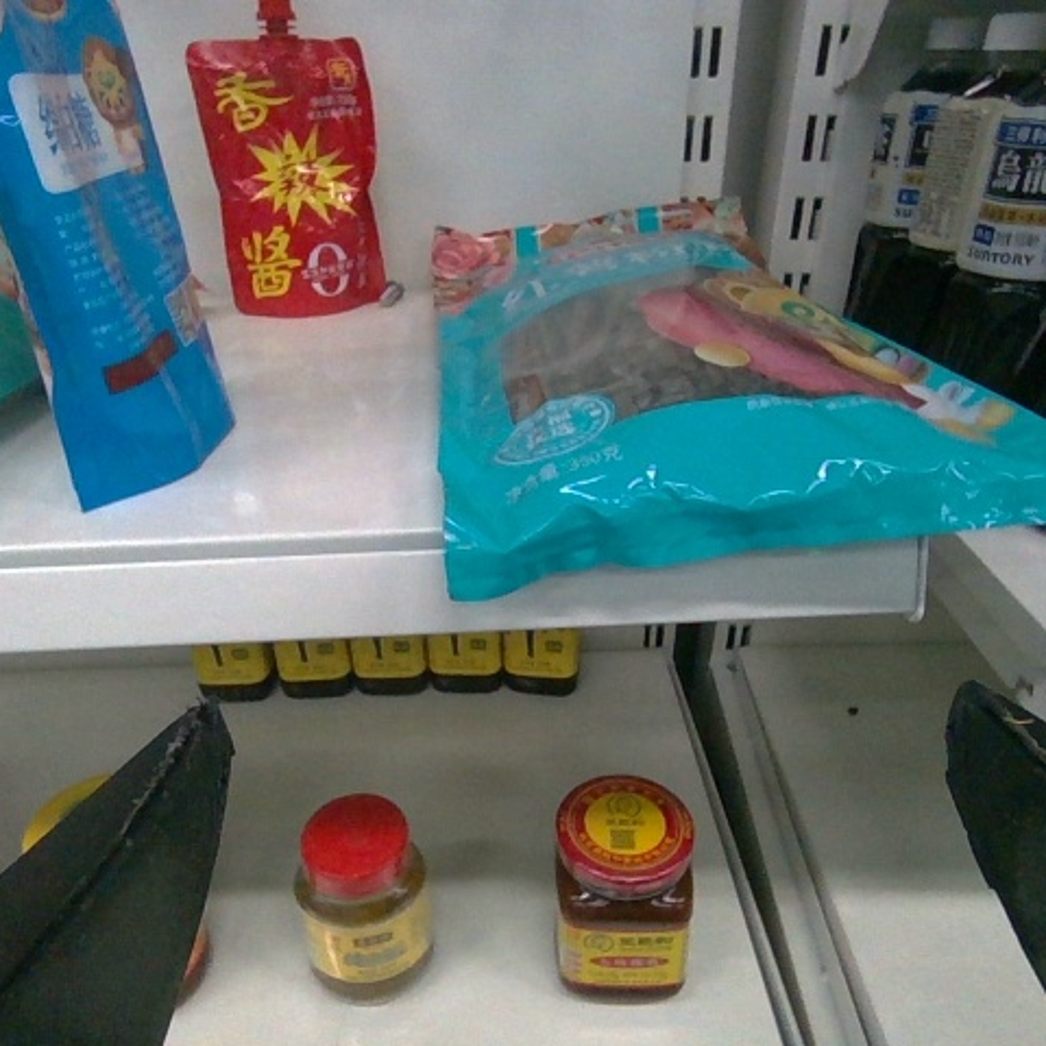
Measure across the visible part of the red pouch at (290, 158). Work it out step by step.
True size ≈ 9.5 cm
Opposite edges: (213, 174), (373, 142)
Apparent size = sqrt((373 - 213)^2 + (174 - 142)^2) = 163 px
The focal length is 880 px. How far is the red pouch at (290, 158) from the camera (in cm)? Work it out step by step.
Depth = focal length * true size / apparent size = 880 * 9.5 / 163 = 51.3 cm
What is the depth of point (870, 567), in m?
0.28
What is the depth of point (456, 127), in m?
0.55
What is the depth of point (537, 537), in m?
0.26
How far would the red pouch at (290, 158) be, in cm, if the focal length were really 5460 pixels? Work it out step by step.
Depth = focal length * true size / apparent size = 5460 * 9.5 / 163 = 318.2 cm
